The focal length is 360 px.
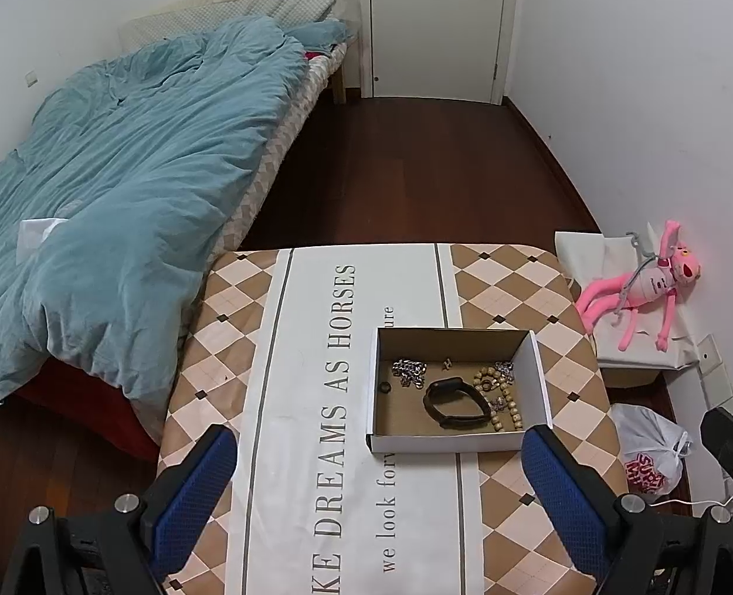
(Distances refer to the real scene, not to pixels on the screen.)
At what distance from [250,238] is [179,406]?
95.0 cm

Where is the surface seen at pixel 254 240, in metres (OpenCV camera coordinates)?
(-0.404, -0.209, 1.252)

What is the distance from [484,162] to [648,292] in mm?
1072

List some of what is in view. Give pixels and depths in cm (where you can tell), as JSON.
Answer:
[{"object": "small dark ring", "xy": [384, 387]}, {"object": "blue duvet", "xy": [110, 207], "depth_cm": 40.8}, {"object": "wooden bead bracelet", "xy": [500, 404]}, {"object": "black wristband", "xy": [454, 404], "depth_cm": 39.3}, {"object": "small clasp", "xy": [448, 361], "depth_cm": 42.0}, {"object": "plastic bag", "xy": [650, 451], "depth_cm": 56.1}]

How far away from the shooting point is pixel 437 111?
1.975m

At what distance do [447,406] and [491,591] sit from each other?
0.721 feet

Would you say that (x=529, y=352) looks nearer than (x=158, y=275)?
Yes

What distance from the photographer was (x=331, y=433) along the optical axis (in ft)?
1.241

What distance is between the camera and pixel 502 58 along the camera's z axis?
1804 mm

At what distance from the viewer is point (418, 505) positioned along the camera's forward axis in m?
0.324

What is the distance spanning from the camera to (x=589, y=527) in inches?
2.37

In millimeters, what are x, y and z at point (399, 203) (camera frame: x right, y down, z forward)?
(124, -364, 1359)

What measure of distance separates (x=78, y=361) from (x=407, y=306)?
45.2cm

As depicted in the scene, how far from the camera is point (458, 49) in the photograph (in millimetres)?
1800

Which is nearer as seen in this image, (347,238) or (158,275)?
(158,275)

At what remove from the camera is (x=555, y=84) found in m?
1.327

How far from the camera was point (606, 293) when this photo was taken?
78.2cm

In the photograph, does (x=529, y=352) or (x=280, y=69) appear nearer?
(x=529, y=352)
